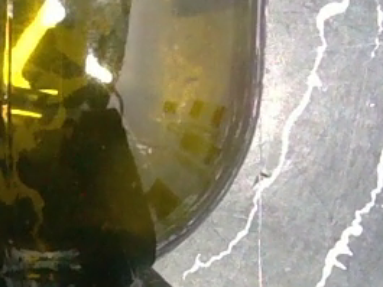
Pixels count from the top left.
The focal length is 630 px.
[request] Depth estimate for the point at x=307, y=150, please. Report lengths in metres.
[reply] 0.167 m
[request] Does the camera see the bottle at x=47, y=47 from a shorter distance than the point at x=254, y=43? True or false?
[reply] True
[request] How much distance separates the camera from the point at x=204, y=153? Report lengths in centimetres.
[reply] 10.8 cm
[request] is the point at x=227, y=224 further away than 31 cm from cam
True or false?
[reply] False
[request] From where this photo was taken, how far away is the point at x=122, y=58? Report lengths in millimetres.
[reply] 95 mm
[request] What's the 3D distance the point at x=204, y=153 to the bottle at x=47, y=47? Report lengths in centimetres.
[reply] 3.3 cm
